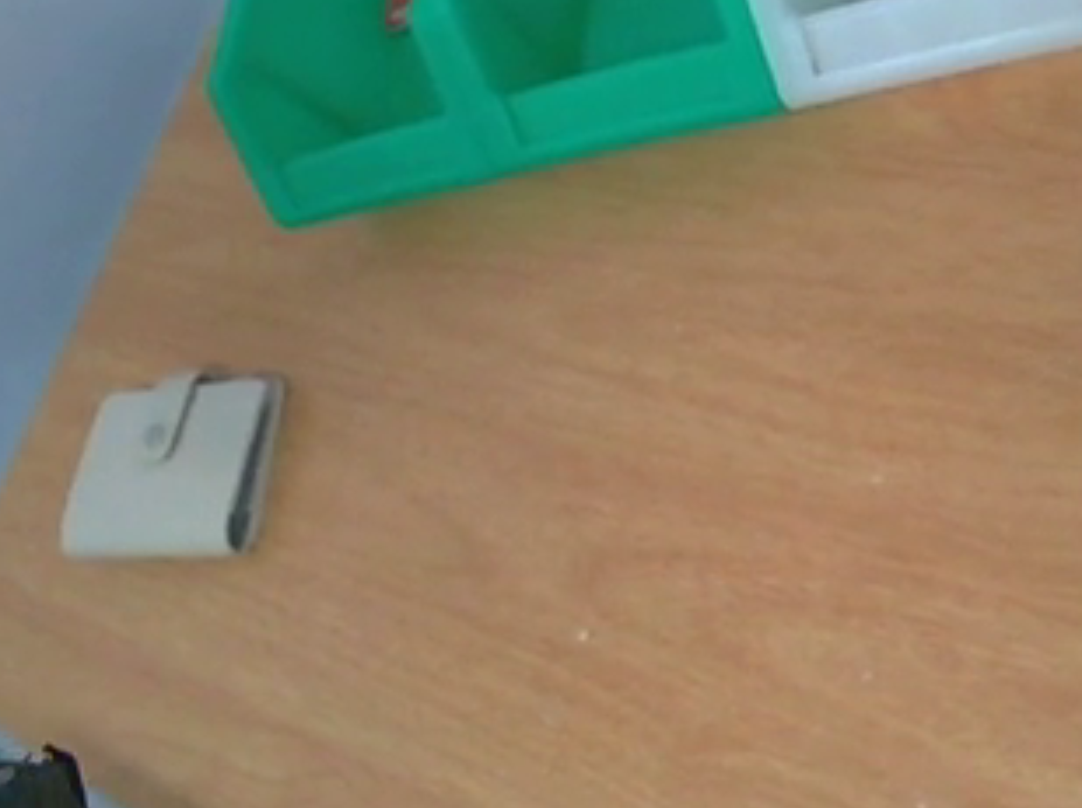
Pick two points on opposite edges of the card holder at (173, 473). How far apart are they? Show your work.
Actual size ≈ 7.9 cm
Edges: (166, 555), (176, 377)
Size in pixels = sqrt((176 - 166)^2 + (555 - 377)^2) = 178 px
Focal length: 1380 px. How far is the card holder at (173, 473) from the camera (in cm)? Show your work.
Depth = focal length * actual size / size in pixels = 1380 * 7.9 / 178 = 61.2 cm
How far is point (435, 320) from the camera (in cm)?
55.3
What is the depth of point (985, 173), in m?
0.448
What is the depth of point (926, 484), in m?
0.418
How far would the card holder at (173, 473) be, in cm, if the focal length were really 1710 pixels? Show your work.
Depth = focal length * actual size / size in pixels = 1710 * 7.9 / 178 = 75.9 cm
